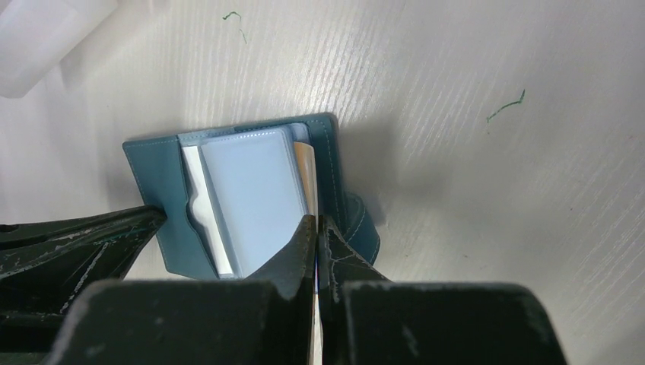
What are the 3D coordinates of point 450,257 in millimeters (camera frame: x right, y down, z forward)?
(65, 37, 163)

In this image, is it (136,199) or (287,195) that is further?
(136,199)

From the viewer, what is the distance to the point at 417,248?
0.169 metres

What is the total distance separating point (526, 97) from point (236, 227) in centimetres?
16.6

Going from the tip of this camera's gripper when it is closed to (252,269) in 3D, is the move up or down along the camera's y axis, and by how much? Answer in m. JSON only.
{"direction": "down", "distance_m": 0.039}

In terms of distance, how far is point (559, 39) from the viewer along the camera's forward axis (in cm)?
11.8

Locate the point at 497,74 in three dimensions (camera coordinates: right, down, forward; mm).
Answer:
(70, -43, 129)

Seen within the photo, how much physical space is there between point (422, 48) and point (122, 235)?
0.689 feet

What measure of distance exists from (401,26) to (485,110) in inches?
1.94

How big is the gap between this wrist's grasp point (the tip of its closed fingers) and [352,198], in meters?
0.030

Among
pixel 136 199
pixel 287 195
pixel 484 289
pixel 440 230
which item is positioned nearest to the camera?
pixel 484 289

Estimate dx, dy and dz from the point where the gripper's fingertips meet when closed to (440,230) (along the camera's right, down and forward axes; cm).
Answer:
(6.0, 0.6, 1.1)

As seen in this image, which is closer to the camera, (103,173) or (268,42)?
(268,42)

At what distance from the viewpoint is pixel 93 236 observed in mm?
201

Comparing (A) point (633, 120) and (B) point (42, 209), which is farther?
(B) point (42, 209)

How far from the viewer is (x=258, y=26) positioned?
16.1 cm

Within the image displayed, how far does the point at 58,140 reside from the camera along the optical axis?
26.1 cm

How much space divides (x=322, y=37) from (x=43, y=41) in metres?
0.155

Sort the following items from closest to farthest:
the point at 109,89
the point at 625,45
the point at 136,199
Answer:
the point at 625,45 < the point at 109,89 < the point at 136,199

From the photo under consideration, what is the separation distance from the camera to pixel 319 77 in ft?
0.518

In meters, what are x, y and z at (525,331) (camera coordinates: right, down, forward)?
(0.019, 0.014, 0.031)

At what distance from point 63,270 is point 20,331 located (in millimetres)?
36

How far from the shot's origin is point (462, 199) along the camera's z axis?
0.151 metres

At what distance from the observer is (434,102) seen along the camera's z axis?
0.464 ft

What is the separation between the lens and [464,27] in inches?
5.03

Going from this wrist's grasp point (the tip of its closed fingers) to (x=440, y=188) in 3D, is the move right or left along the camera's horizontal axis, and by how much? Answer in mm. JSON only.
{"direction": "right", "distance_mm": 57}

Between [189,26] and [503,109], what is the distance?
0.530ft
